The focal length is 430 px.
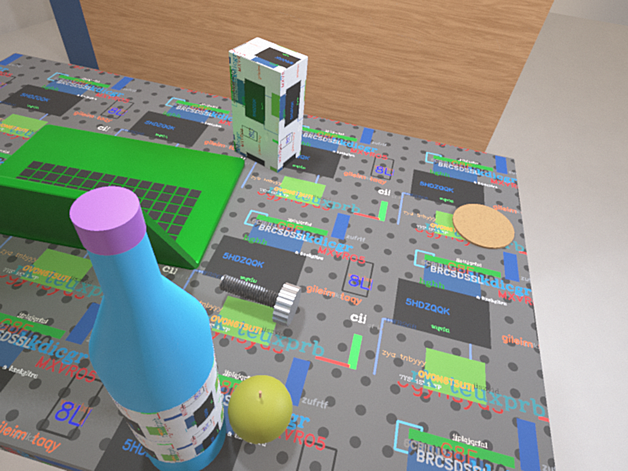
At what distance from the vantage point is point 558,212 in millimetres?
2157

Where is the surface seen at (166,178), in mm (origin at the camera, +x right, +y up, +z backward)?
(-224, 86, -653)

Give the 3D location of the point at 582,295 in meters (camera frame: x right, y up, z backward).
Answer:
(1.120, -0.251, -1.800)

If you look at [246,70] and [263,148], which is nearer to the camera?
[246,70]

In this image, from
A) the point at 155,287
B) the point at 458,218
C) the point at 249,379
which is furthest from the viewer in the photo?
the point at 458,218

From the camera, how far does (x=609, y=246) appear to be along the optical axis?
2.018 meters

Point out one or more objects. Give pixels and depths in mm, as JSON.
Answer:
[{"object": "box", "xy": [267, 102], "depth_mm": 624}, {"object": "coaster", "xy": [483, 226], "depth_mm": 654}, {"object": "bottle", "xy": [150, 338], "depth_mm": 248}, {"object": "laptop", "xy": [136, 166], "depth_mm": 667}]

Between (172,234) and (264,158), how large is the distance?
20.5cm

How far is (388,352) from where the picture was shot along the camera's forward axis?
499 mm

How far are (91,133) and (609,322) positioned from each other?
1915mm

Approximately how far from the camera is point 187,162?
2.240 feet

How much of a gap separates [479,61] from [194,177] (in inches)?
26.22

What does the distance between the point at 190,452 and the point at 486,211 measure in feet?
1.766

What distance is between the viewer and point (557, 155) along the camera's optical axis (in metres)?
2.507

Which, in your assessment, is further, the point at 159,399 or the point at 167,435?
the point at 167,435

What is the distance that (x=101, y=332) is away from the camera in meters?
0.251

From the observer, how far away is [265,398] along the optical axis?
39.3 cm

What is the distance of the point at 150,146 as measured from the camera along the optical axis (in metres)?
0.703
